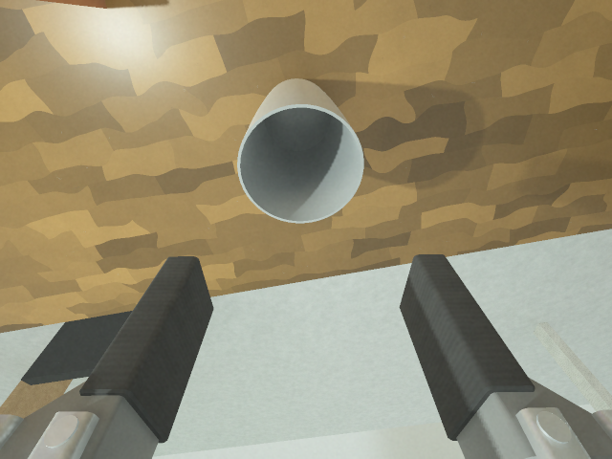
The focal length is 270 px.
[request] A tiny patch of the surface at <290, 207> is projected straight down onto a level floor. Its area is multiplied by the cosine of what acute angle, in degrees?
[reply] 90
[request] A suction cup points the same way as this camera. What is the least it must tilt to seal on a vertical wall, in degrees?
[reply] 53
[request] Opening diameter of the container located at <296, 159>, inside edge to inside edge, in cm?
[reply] 7.9
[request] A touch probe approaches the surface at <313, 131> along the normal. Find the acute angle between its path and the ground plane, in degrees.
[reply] 90
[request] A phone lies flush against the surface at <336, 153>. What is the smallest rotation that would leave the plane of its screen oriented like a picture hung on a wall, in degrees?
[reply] 2
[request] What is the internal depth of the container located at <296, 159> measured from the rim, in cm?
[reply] 13.3
